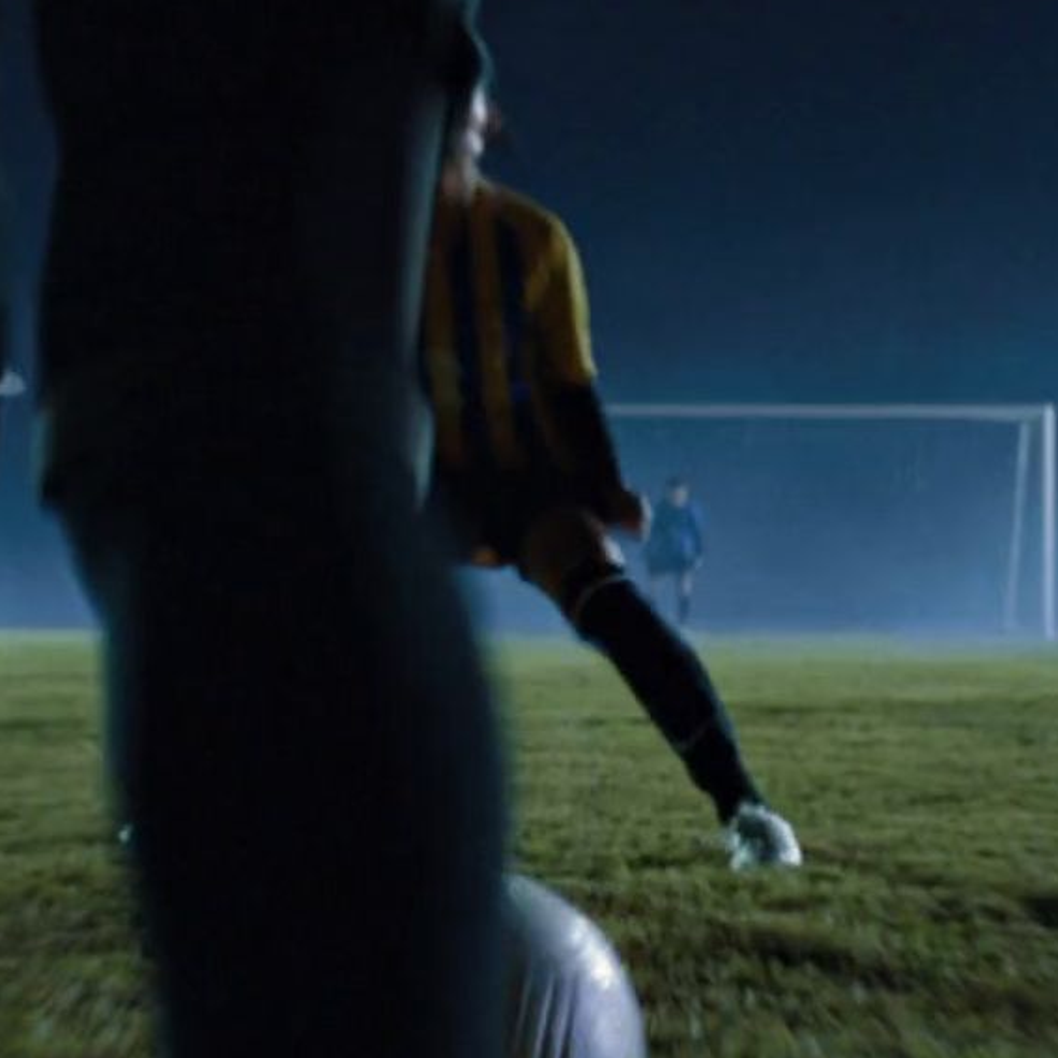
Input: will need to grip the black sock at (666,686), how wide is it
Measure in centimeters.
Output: 11.3cm
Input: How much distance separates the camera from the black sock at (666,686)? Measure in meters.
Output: 3.034m
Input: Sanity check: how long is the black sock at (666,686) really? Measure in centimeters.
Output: 41.2cm
